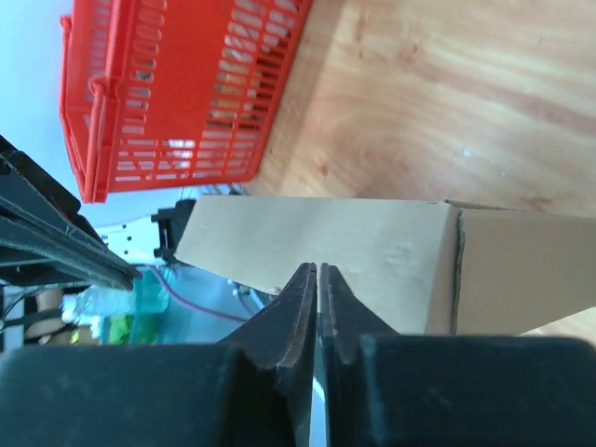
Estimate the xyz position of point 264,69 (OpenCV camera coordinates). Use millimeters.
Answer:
(-44, -205, 532)

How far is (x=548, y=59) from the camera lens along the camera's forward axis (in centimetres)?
29.0

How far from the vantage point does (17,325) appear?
0.81m

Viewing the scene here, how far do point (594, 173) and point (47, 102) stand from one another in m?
0.78

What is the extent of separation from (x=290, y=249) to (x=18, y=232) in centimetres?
13.3

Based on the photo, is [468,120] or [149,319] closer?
[468,120]

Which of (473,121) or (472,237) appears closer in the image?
(472,237)

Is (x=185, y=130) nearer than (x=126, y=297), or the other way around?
(x=185, y=130)

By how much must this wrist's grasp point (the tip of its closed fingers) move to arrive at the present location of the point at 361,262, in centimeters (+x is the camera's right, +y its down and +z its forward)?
(2.7, 0.1, 3.6)

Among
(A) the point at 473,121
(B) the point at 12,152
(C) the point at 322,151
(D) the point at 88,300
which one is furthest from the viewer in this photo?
(D) the point at 88,300

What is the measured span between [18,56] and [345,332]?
76.9 centimetres

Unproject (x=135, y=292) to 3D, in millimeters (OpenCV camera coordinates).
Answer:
(-358, 154, 906)

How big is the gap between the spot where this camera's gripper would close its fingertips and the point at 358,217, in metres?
0.06

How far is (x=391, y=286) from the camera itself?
0.17 m

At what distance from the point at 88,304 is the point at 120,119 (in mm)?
531

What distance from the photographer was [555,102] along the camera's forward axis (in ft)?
0.94

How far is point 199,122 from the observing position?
0.52 m

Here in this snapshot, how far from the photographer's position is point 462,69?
0.35m

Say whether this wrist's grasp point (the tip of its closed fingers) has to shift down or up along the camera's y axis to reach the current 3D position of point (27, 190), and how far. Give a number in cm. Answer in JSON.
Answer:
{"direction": "up", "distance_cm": 3.3}

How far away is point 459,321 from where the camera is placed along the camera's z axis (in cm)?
16.1

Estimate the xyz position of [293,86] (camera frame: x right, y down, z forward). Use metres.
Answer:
(-0.005, -0.192, 0.559)

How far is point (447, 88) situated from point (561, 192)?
0.14 metres

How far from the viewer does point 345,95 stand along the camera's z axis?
18.58 inches

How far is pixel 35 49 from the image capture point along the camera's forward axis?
2.123 ft

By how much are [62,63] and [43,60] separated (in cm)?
2.9

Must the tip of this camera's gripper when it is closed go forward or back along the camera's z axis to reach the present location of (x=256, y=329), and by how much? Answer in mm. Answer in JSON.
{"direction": "back", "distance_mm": 65}

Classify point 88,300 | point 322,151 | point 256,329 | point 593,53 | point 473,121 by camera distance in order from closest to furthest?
point 256,329
point 593,53
point 473,121
point 322,151
point 88,300
